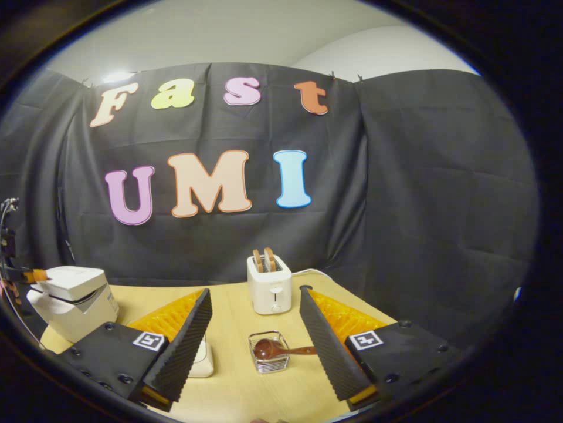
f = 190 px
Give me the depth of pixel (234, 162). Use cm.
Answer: 76.0 centimetres.
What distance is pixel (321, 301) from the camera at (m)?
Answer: 0.120 metres.
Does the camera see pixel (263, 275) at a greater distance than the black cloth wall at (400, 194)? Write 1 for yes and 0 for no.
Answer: 0
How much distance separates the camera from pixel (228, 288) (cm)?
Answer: 66.4 centimetres.
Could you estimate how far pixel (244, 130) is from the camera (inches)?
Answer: 30.3 inches.
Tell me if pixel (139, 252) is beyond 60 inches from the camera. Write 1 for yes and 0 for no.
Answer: 0
